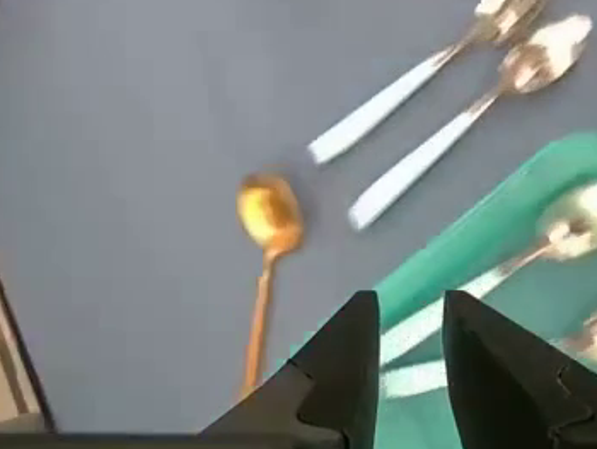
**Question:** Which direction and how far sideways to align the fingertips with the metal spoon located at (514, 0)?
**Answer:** 6.0 centimeters to the right.

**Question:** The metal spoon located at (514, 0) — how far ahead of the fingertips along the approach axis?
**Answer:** 19.5 centimeters.

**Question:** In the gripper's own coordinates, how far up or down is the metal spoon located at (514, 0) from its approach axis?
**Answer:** 6.3 centimeters up.

